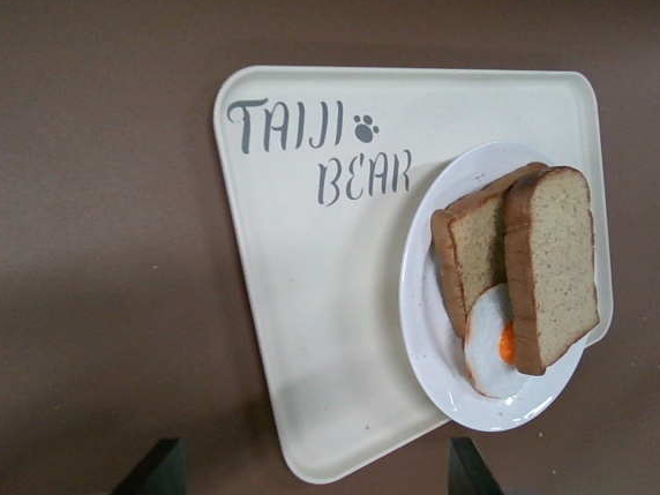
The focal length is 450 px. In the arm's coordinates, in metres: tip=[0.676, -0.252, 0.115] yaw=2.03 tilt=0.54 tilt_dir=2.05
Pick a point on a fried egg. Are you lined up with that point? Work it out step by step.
Fried egg: at (492, 352)
Where the gripper would land: (227, 371)
Error right in the image: about 0.188 m
Error up in the image: about -0.009 m, after correcting for the viewing angle (in raw pixels, the point is above the landing spot)
Image right, in the arm's axes = (cos(yaw), sin(yaw)) = (cos(2.03), sin(2.03)) = (-0.443, 0.896)
Image up, in the arm's axes = (-sin(yaw), cos(yaw)) = (-0.896, -0.443)
Move = error right * image right + error up * image up = 0.188 * (-0.443, 0.896) + (-0.009) * (-0.896, -0.443) = (-0.075, 0.172) m
Target = tip + move = (0.676, -0.252) + (-0.075, 0.172) = (0.601, -0.080) m
Length of the move = sqrt((-0.075)^2 + 0.172^2) = 0.188 m
Lined up (within 0.02 m)? 0.188 >= 0.02, so no
